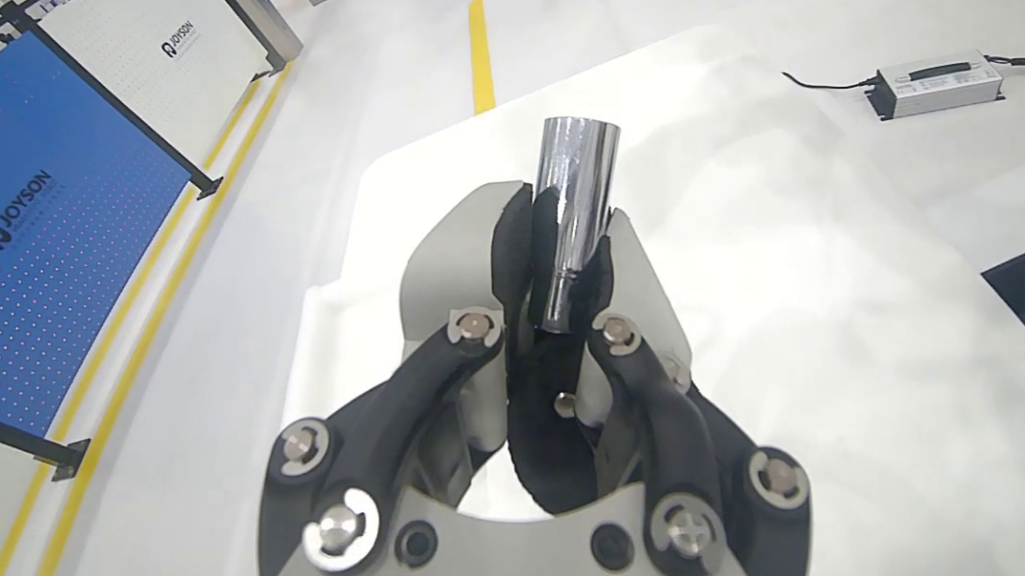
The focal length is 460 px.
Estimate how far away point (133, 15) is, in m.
2.468
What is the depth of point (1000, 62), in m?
1.111
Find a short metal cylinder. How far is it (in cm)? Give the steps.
Position in the image: (570, 216)
Edge pixels: (557, 333), (582, 118)
Apparent span = √((582 − 557)² + (333 − 118)²) = 216 px
Real span ≈ 5.2 cm
Distance = focal length × real span / apparent span = 460 × 5.2 / 216 = 11.1 cm
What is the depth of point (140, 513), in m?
1.269
